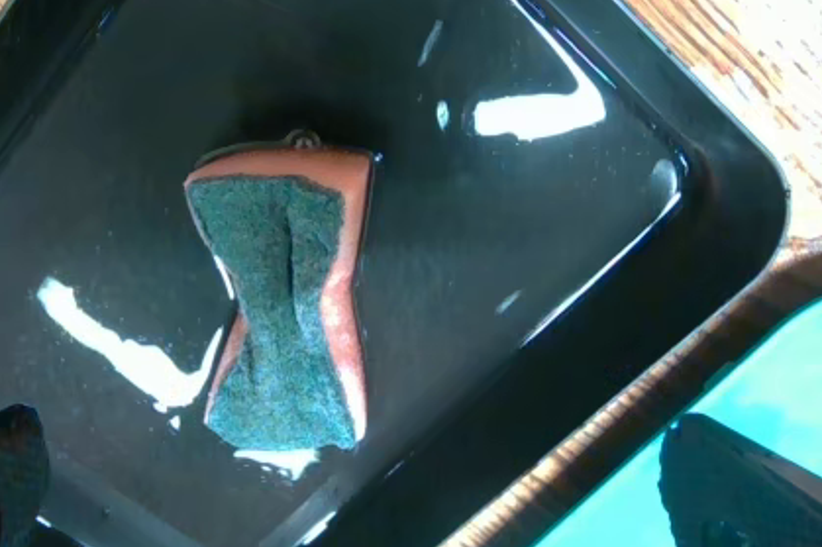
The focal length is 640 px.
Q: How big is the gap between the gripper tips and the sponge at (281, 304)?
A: 3.4 inches
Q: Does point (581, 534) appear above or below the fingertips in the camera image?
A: below
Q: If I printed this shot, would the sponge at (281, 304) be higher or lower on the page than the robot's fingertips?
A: higher
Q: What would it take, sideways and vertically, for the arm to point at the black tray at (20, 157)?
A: left: 4.1 inches / up: 0.1 inches
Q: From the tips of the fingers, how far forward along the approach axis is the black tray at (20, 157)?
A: 4.5 inches
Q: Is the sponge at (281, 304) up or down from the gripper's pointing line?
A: down
